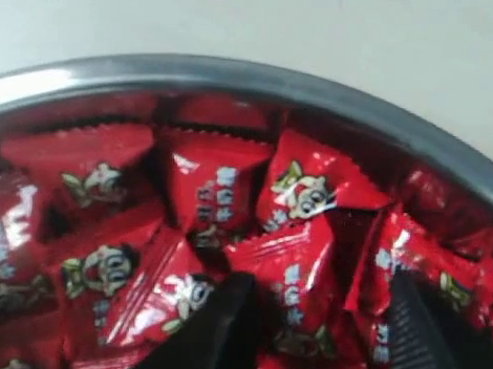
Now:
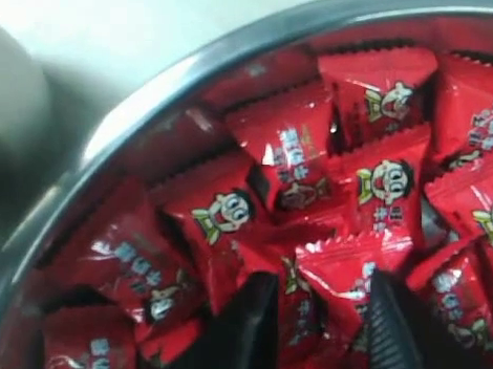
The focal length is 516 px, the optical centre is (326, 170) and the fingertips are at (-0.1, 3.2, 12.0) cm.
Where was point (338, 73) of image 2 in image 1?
[25, 159]
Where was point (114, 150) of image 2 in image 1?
out of view
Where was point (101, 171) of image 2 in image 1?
out of view
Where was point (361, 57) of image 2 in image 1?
[54, 138]
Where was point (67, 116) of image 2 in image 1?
out of view
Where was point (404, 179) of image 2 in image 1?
[126, 266]
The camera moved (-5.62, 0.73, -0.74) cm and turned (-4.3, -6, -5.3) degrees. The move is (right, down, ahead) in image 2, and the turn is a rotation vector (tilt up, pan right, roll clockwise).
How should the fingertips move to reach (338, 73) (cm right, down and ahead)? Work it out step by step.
In image 1: (25, 159)
Lens distortion: small
Corrected for the turn = (25, 159) rotated by (4.3, 6, 5.3) degrees = (96, 98)
Disparity in x = 96 - 338 = -242 px
Pixels from centre = 96 - 326 = -230 px
Depth = (focal length * move right - pixels from centre * move ahead) / disparity = (516 * (-5.62) - (-230) * (-0.74)) / (-242) = (-2899.92 - 170.2) / (-242) = -3070.12 / (-242) = 12.7 cm
Right of the camera = (x - centre x) * depth / focal length = (338 - 326) * 12.7 / 516 = 0.3 cm
Down from the camera = (y - centre y) * depth / focal length = (73 - 170) * 12.7 / 516 = -2.4 cm
Offset = (right, down, depth) - fingertips = (0.3, -2.4, 12.7) - (-0.1, 3.2, 12.0) = (0.4, -5.6, 0.7) cm
Between the fingers? no
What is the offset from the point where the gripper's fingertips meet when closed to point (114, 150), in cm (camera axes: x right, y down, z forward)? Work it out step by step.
In image 1: out of view, so can't triangulate
Depth by eye: about 12.3 cm
Right of the camera = (x - centre x) * depth / focal length = (114 - 326) * 12.3 / 516 = -5.1 cm
Down from the camera = (y - centre y) * depth / focal length = (150 - 170) * 12.3 / 516 = -0.5 cm
Offset = (right, down, depth) - fingertips = (-5.1, -0.5, 12.3) - (-0.1, 3.2, 12.0) = (-5.0, -3.7, 0.3) cm
Between the fingers? no
